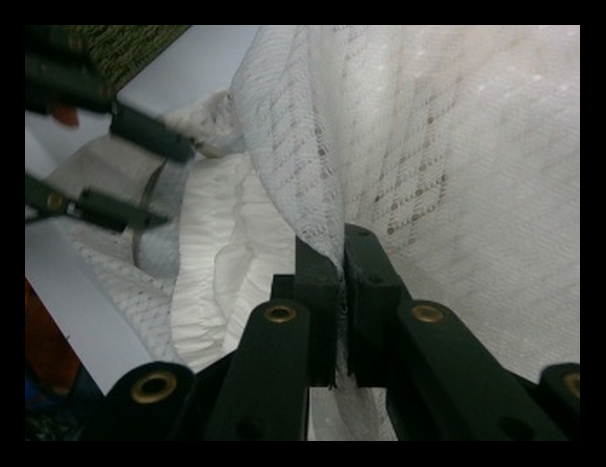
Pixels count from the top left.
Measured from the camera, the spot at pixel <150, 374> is 0.06 m away.
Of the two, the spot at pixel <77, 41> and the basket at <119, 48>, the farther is the basket at <119, 48>.
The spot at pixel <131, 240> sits 0.25 m from the camera.
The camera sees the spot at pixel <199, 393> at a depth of 0.06 m.
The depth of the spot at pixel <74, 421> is 0.32 m.
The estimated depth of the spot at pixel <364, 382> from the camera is 0.08 m.
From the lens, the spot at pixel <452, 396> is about 0.05 m away.
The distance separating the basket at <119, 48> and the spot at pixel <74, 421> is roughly 0.30 m.
